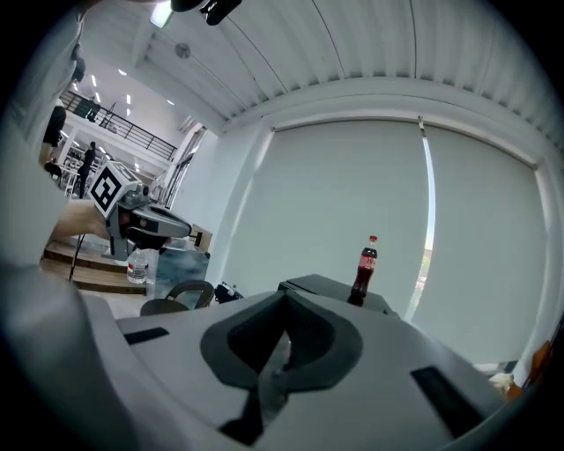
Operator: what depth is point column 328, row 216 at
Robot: 1.024 m
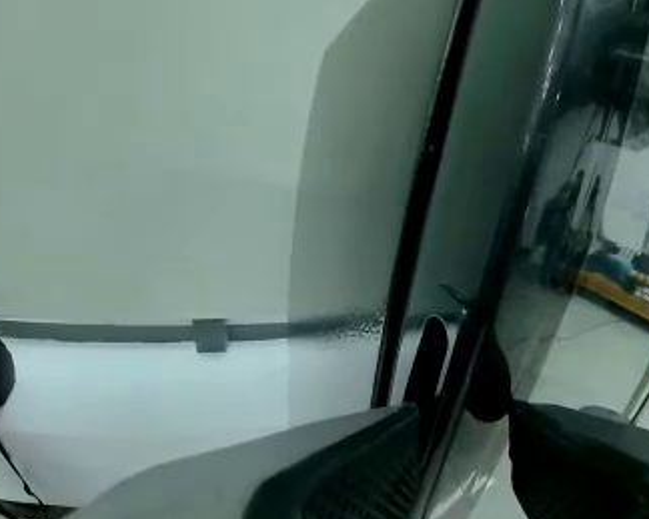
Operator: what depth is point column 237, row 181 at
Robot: 0.664 m
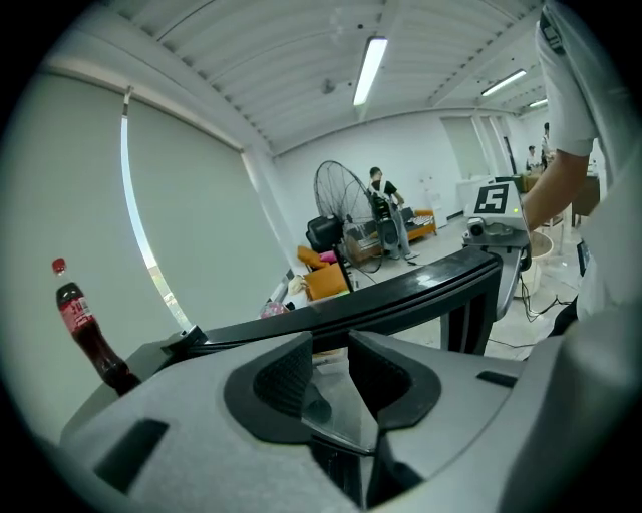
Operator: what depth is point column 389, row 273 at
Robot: 2.140 m
